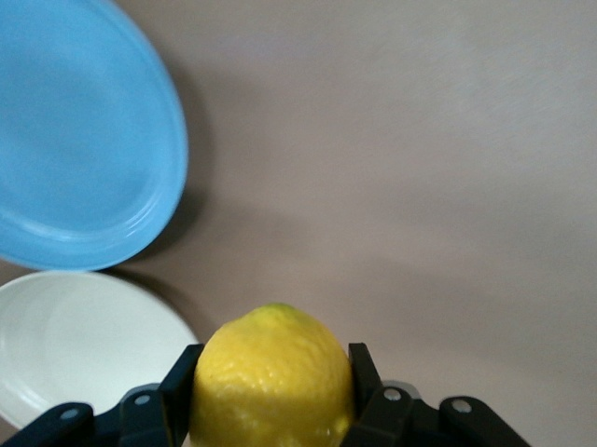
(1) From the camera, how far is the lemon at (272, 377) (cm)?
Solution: About 11.7 cm.
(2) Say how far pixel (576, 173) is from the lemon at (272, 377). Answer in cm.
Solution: About 27.5 cm.
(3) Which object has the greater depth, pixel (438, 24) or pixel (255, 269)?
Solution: Pixel (255, 269).
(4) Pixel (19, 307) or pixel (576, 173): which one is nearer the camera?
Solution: Pixel (576, 173).
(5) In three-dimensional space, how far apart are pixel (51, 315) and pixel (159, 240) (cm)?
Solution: About 13.9 cm.
